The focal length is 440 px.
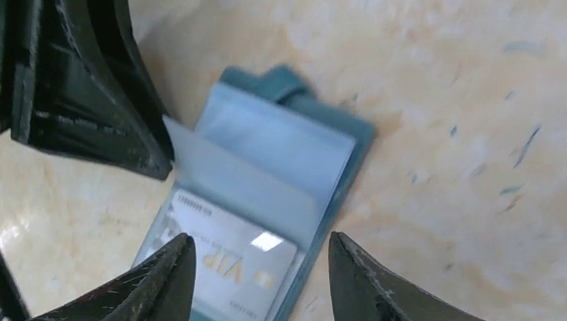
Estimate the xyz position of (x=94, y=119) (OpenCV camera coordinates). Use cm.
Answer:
(-10.5, -2.2, 23.9)

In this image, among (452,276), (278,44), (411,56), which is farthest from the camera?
(278,44)

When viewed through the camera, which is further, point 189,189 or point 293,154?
point 189,189

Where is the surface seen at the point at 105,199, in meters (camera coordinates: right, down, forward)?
(-0.124, 0.027, 0.297)

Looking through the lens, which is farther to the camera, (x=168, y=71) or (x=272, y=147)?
(x=168, y=71)

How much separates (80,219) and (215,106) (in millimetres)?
129

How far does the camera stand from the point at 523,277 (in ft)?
0.759

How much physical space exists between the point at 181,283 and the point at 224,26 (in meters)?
0.212

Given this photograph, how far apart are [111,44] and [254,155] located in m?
0.104

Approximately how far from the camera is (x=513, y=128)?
0.242 meters

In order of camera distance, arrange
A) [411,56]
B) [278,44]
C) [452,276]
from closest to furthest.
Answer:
[452,276]
[411,56]
[278,44]

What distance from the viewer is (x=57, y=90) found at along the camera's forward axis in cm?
23.1

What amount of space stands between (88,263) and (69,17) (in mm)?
169

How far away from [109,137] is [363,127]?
0.476ft

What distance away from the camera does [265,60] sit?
28.2cm

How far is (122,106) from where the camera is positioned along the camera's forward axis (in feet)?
0.758

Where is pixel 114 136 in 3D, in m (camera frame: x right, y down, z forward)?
(-0.096, -0.013, 0.244)

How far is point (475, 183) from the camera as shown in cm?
24.3

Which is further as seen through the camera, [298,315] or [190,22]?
[190,22]

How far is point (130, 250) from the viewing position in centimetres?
28.7

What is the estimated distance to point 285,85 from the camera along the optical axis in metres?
0.260

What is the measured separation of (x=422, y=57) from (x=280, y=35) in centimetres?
8.9

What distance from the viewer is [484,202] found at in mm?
241
